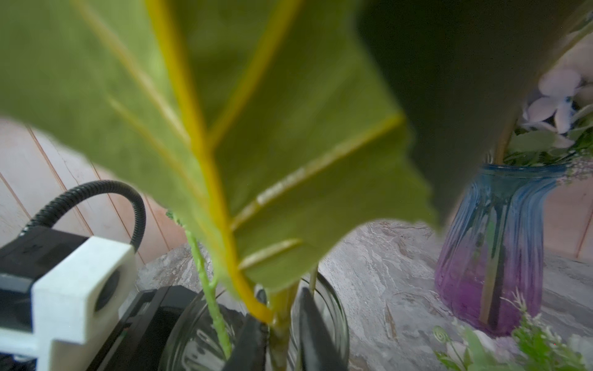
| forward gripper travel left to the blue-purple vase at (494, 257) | 134 mm. |
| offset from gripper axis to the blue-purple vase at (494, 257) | 258 mm right, then 106 mm down. |
